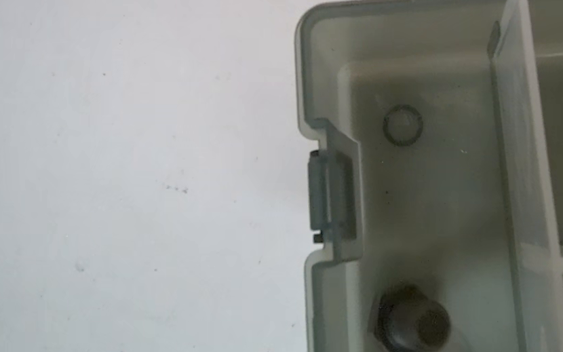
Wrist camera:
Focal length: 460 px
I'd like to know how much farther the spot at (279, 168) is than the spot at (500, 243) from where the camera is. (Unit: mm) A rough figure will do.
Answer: 34
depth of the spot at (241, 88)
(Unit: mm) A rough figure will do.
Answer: 196
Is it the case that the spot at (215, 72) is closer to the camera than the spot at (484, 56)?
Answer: no
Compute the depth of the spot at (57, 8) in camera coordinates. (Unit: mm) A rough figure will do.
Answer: 227
